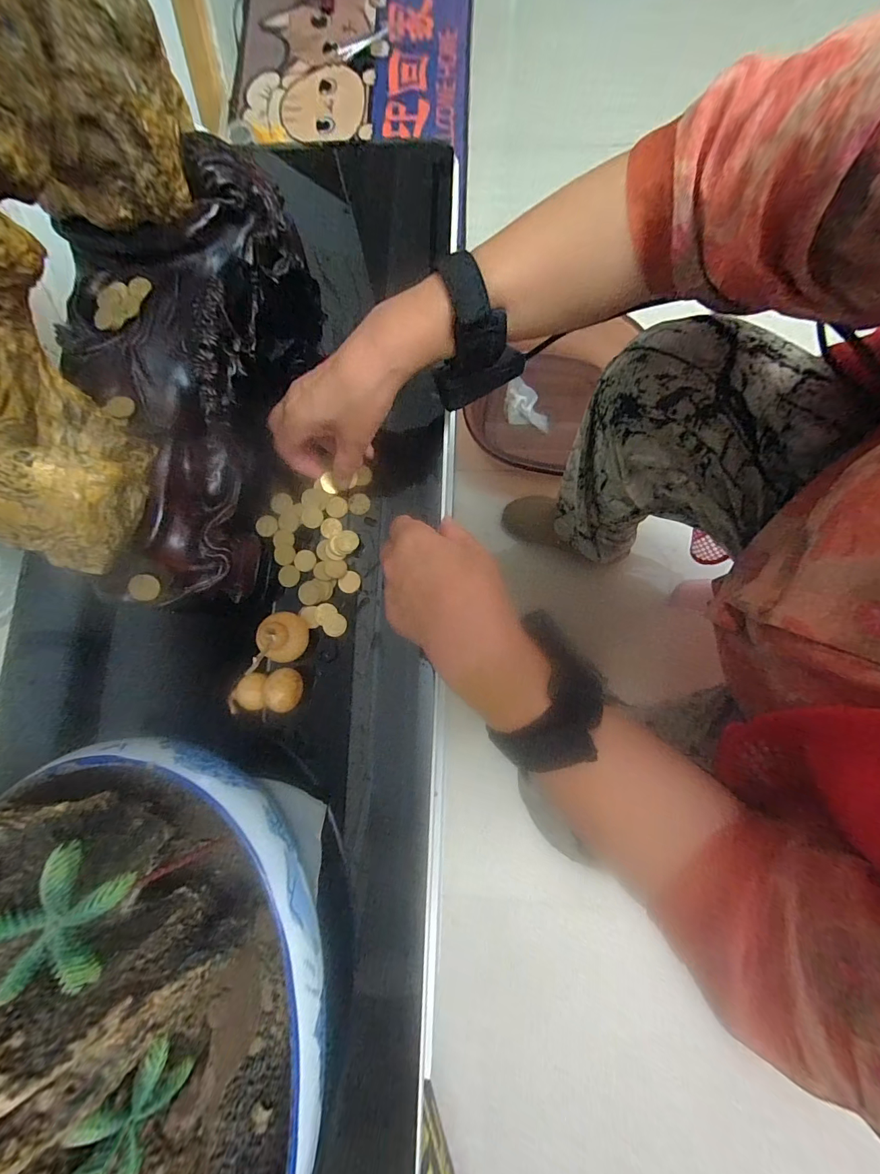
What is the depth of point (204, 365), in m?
0.284
